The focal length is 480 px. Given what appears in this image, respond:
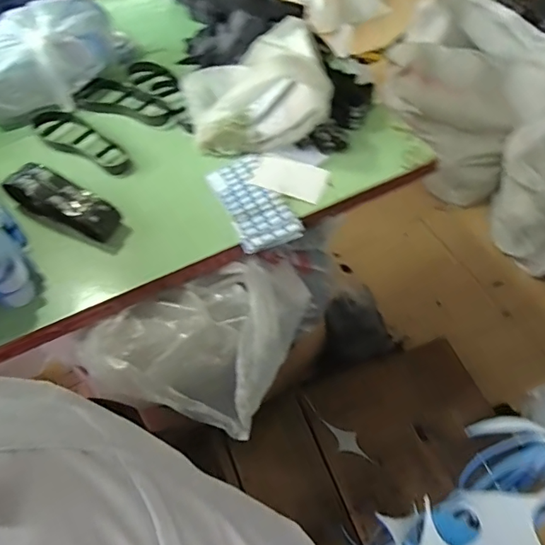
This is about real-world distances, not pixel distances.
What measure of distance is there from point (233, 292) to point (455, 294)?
41.55 inches

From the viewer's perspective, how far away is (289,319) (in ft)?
3.323

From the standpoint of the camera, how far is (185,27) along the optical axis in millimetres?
1386

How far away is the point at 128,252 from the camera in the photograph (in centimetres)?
107.1

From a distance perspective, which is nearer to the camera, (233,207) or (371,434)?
(233,207)

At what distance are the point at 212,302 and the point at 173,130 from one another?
0.449 metres

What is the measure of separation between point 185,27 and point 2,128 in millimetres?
580

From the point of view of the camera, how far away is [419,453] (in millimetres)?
1393

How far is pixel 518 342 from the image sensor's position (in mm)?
1658

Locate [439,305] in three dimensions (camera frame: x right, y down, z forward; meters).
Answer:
(0.605, 0.120, 1.747)

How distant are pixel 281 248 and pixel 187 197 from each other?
0.235 m

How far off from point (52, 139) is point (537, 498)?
3.640 ft

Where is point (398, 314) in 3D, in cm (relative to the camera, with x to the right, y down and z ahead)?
(47.3, 15.7, 180.6)

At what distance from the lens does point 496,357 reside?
5.493 feet

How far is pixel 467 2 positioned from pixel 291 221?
137.0 centimetres

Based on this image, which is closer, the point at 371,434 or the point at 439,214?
the point at 371,434

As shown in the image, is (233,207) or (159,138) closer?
(233,207)

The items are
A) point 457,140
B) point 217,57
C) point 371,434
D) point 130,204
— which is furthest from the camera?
point 457,140

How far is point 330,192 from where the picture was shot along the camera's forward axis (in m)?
1.054

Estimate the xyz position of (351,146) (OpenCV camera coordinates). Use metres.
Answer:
(0.183, -0.291, 1.116)

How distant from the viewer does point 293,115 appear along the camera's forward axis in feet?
3.536

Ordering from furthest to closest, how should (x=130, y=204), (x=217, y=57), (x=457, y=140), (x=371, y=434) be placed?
(x=457, y=140)
(x=371, y=434)
(x=217, y=57)
(x=130, y=204)

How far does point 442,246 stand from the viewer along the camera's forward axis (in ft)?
5.890
